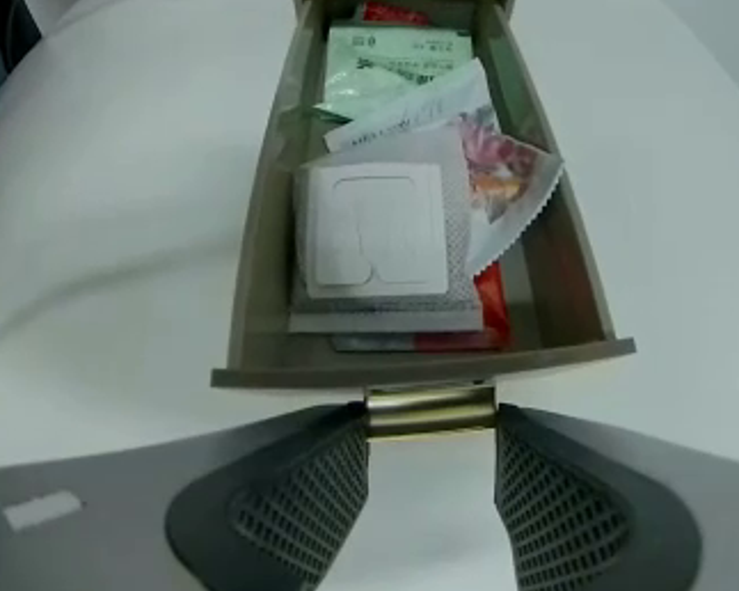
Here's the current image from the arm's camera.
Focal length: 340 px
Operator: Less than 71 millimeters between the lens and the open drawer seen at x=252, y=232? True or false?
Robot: False.
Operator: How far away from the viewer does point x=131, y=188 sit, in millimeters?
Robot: I'd say 185 millimeters.
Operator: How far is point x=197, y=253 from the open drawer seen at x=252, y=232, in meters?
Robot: It's about 0.080 meters.
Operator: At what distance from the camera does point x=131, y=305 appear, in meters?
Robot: 0.162 meters, roughly.
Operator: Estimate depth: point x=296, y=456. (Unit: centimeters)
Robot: Depth: 7.9 centimeters.
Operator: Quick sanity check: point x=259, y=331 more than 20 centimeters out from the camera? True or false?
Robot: False.
